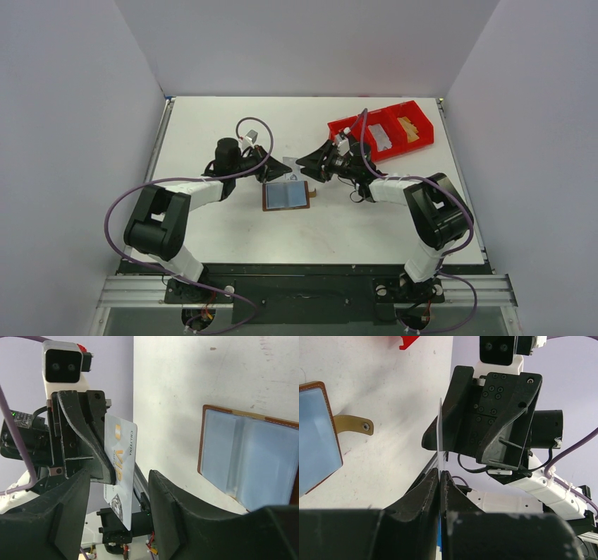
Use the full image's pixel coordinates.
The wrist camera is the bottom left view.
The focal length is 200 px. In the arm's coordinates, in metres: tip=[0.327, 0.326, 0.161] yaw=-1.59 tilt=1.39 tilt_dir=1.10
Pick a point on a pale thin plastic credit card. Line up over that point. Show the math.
Pale thin plastic credit card: pixel (120, 462)
Spot straight below the gripper: (274, 455)
Error right in the image: about -0.013 m
Error up in the image: about 0.001 m
Image right, in the arm's axes = (cos(yaw), sin(yaw)) = (cos(-1.59), sin(-1.59)) = (-0.019, -1.000)
Image up, in the arm's axes = (-sin(yaw), cos(yaw)) = (1.000, -0.019)
Move = error right * image right + error up * image up = -0.013 * (-0.019, -1.000) + 0.001 * (1.000, -0.019) = (0.001, 0.013) m
Target = tip + move = (0.327, 0.326) + (0.001, 0.013) = (0.328, 0.339) m
Distance to move = sqrt(0.001^2 + 0.013^2) = 0.013 m
Lined up to begin with (within 0.02 m)? 0.013 < 0.02, so yes
